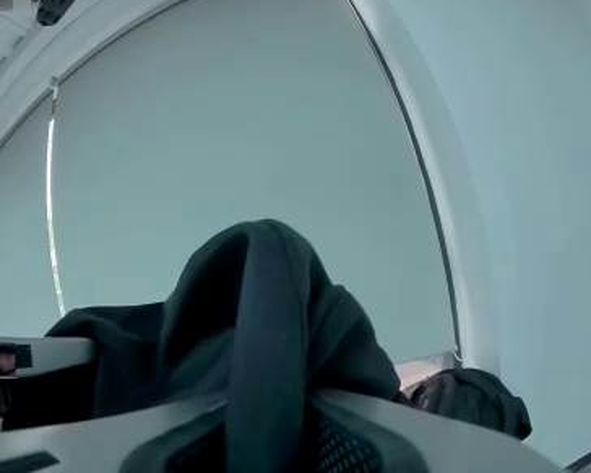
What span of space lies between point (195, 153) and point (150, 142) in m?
0.221

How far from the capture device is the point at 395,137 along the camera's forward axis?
73.7 cm

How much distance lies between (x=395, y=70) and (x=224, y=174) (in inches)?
26.23

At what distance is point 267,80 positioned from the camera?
796 millimetres

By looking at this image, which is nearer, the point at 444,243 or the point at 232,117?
the point at 444,243

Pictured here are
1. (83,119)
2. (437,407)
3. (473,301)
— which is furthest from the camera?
(83,119)

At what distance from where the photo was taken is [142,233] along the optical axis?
81.9cm

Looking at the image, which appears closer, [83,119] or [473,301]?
[473,301]

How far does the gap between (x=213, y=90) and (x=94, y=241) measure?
0.772 meters

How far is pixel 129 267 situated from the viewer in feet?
2.688

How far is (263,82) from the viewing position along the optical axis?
31.38 inches

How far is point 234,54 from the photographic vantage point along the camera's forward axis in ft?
2.679

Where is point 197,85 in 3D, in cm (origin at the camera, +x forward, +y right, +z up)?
(82.6, -36.8, 58.3)

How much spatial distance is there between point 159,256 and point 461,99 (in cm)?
103.3

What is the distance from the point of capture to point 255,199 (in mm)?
777

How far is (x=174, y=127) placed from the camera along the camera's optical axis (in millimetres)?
826

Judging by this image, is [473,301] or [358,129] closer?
[473,301]

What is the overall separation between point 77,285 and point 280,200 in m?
0.981

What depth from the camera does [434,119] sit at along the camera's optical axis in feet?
1.968

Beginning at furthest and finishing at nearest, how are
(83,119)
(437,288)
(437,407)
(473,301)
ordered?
(83,119), (437,288), (473,301), (437,407)

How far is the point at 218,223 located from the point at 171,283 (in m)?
0.277

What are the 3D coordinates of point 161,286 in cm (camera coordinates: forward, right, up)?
(79.8, -48.2, -17.6)

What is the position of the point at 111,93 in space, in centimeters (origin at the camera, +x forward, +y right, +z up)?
(88.2, -83.1, 67.3)
